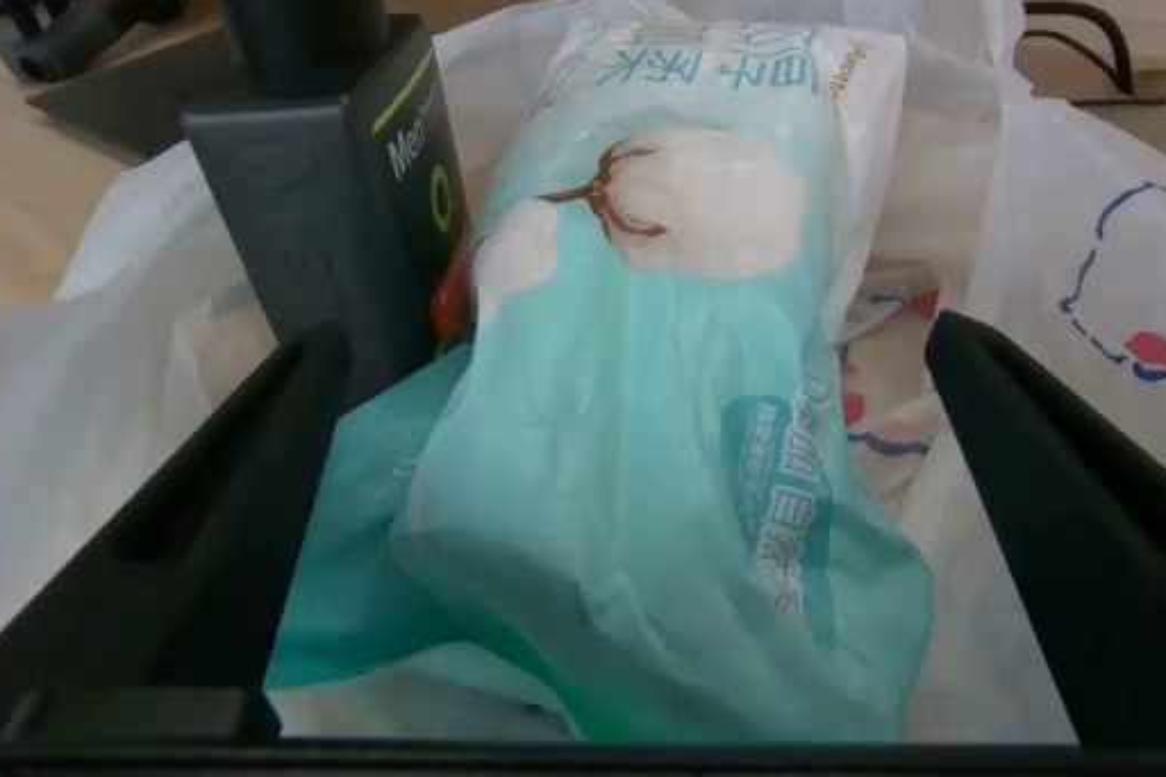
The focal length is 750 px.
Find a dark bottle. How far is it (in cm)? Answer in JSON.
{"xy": [323, 139], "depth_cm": 12.7}
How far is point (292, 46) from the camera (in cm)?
13.3
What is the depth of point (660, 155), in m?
0.133
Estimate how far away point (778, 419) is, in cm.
10.8
